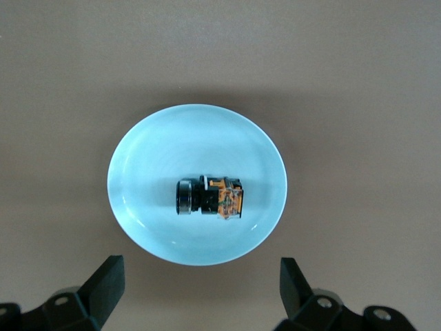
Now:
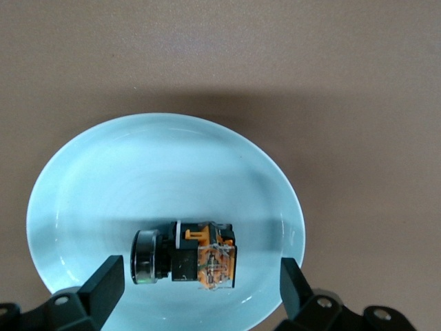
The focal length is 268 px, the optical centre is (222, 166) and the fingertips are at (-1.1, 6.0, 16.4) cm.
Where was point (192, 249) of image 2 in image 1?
[215, 190]
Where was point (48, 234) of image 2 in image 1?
[117, 183]
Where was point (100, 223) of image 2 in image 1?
[151, 176]
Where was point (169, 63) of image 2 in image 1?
[202, 71]
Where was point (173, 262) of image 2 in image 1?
[203, 199]
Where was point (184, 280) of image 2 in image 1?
[209, 212]
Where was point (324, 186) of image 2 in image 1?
[302, 158]
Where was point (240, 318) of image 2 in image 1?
[244, 241]
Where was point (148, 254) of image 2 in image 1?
[187, 195]
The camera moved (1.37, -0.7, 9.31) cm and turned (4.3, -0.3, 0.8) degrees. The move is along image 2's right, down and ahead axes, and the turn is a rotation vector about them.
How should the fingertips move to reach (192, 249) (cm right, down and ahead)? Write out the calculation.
Same point in image 1: (215, 190)
Lens distortion: small
Without the rotation = (215, 190) rotated by (-4.3, 0.3, -0.8) degrees = (217, 211)
Disparity in y = 211 − 249 = -38 px
Pixels from centre = 211 − 166 = 45 px
Depth = (focal length × move down − pixels from centre × move ahead) / disparity = (268 × (-0.7) − 45 × 9.31) / (-38) = (-187.6 − 418.95) / (-38) = -606.55 / (-38) = 16.0 cm
Right of the camera = (x − centre x) × depth / focal length = (192 − 222) × 16.0 / 268 = -1.8 cm
Down from the camera = (y − centre y) × depth / focal length = (249 − 166) × 16.0 / 268 = 5.0 cm
From the fingertips = (right, down, depth) − fingertips = (-1.8, 5.0, 16.0) − (-1.1, 6.0, 16.4) = (-0.7, -1.0, -0.4) cm
If I closed now, would that point be between the fingertips? maybe
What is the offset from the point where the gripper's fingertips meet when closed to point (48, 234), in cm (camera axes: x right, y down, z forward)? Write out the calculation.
Same point in image 1: (117, 183)
Lens distortion: small
Without the rotation = (117, 183) rotated by (-4.3, 0.3, -0.8) degrees = (118, 205)
Disparity in x = 118 − 48 = 70 px
Pixels from centre = 118 − 222 = -104 px
Depth = (focal length × move right − pixels from centre × move ahead) / disparity = (268 × 1.37 − (-104) × 9.31) / 70 = (367.16 − (-968.24)) / 70 = 1335.4 / 70 = 19.1 cm
Right of the camera ≈ -12.6 cm
Down from the camera ≈ 4.9 cm
From the fingertips = (right, down, depth) − fingertips = (-12.6, 4.9, 19.1) − (-1.1, 6.0, 16.4) = (-11.5, -1.1, 2.7) cm
If I closed now, would that point be between the fingertips? no
